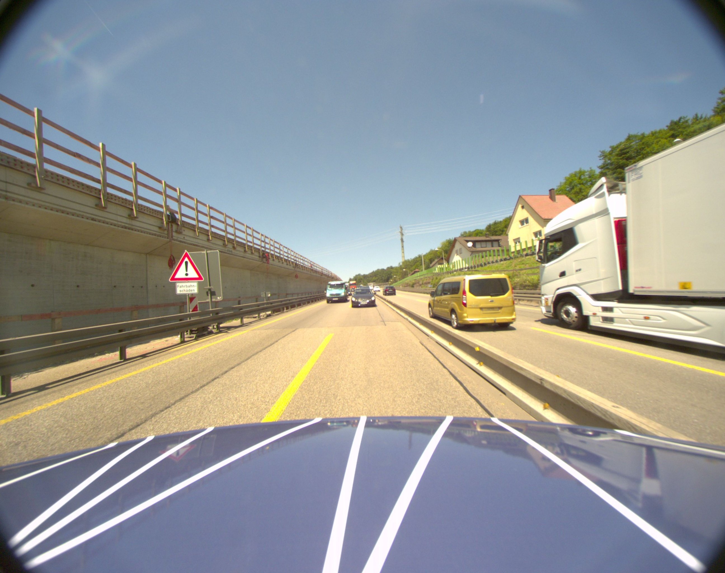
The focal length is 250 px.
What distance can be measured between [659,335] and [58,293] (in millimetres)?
15849

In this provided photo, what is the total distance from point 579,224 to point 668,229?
2.19 metres

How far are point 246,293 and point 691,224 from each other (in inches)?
862

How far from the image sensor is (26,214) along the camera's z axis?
6431 mm

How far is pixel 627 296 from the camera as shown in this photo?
5.89 m

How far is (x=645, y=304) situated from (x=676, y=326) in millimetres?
665

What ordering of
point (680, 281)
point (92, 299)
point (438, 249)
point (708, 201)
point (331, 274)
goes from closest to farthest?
point (708, 201) → point (680, 281) → point (92, 299) → point (438, 249) → point (331, 274)

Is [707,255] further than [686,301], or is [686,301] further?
[686,301]

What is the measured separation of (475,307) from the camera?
672 centimetres

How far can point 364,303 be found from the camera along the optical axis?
753 inches

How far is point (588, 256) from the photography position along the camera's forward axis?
23.0 ft

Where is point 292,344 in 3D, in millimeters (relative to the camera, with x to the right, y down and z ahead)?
(-2149, 1658, 7629)

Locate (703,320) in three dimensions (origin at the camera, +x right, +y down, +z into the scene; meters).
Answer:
(6.04, 0.55, 4.53)

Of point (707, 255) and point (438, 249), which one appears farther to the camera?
point (438, 249)

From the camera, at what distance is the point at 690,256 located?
16.3ft

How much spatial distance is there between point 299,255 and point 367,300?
56.9ft

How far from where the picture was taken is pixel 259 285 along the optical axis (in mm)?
22779

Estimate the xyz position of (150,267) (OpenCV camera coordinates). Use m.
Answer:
(-9.43, -0.98, 11.24)

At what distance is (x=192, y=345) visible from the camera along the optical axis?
8.24m

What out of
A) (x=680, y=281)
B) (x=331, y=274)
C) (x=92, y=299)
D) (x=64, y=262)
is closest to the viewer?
(x=680, y=281)

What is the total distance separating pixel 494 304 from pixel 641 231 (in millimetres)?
3322

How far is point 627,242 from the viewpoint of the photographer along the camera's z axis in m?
5.78

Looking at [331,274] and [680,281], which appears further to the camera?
[331,274]
